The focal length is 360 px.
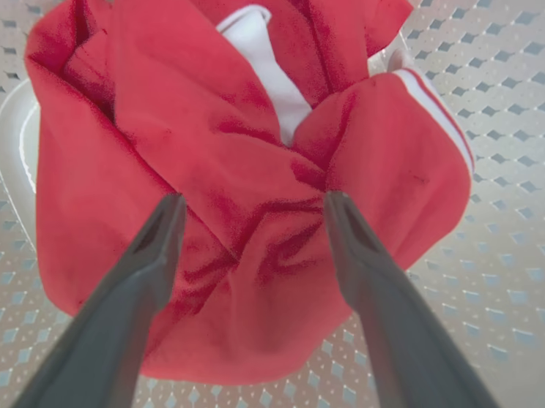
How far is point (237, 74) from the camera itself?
6.21 inches

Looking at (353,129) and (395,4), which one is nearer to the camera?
(353,129)

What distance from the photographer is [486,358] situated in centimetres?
16.0

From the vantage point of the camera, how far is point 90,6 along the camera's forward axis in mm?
157

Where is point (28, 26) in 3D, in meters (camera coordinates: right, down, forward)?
(-0.114, -0.083, 0.158)

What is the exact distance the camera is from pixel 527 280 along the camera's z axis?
17.3cm

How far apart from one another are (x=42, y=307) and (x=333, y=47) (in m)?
0.208

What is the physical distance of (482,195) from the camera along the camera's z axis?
214 mm

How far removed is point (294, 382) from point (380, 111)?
0.138 meters

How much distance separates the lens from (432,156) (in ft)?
0.508

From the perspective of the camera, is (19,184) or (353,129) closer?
(353,129)

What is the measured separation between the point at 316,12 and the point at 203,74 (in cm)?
7.5

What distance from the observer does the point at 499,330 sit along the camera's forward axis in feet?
0.549

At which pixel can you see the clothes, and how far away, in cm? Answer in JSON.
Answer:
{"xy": [208, 148], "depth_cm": 14.5}

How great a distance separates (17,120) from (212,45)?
0.419 feet

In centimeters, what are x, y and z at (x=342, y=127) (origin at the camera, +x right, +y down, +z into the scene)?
(3.1, -3.5, 16.3)

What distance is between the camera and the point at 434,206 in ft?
0.516

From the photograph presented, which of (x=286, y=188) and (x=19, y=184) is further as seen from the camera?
(x=19, y=184)
